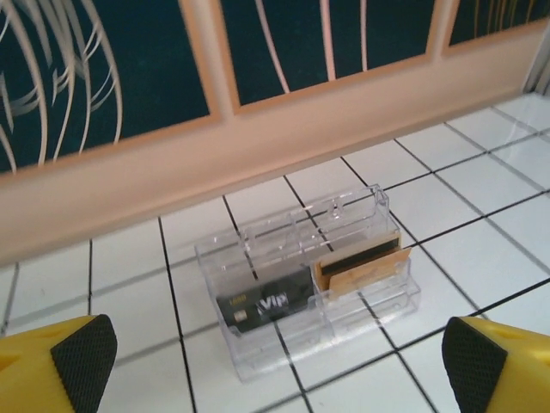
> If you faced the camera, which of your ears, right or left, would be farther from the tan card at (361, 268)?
right
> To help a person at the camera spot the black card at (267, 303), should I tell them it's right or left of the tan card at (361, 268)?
left
